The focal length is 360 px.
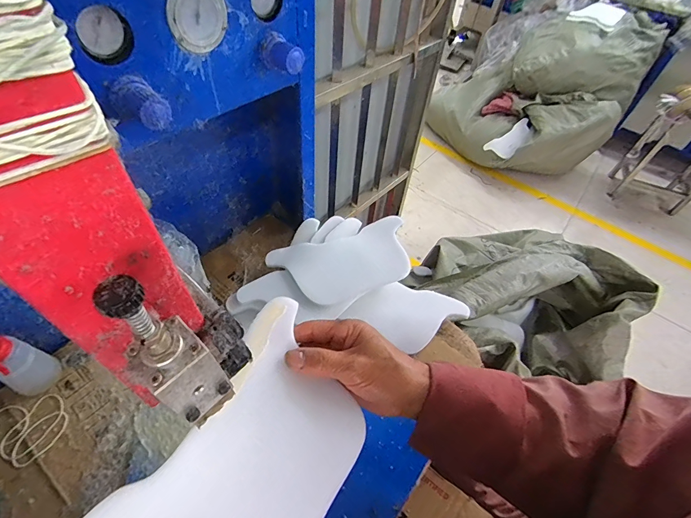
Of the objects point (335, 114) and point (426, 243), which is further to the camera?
point (426, 243)

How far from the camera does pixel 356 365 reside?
31.1 cm

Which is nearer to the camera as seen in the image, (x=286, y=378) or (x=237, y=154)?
(x=286, y=378)

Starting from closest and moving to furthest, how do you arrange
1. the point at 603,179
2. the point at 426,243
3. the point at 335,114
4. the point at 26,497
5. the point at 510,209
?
the point at 26,497 → the point at 335,114 → the point at 426,243 → the point at 510,209 → the point at 603,179

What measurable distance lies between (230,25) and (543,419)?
1.542 ft

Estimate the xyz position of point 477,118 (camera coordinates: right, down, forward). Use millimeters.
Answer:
(712, -758, 1929)

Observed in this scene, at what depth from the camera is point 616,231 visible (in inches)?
68.48

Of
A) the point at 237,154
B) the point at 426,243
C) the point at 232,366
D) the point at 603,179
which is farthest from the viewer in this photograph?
the point at 603,179

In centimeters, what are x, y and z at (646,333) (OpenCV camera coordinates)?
(116.1, 28.6, 137.9)

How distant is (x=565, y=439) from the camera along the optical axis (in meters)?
0.309

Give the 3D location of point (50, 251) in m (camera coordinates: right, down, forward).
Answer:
(-0.119, -0.003, 0.144)

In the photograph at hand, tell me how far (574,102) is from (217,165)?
1.790 m

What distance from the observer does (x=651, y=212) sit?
70.95 inches

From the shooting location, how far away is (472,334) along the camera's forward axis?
27.08 inches

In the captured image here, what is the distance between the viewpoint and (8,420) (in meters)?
0.456

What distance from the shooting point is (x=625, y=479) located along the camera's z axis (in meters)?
0.285

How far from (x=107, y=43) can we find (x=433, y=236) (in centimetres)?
143.6

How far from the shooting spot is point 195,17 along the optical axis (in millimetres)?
319

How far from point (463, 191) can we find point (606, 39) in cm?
93.4

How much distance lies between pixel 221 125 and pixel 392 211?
0.860 meters

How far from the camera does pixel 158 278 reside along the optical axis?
0.632ft

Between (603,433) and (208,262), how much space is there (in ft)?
1.898
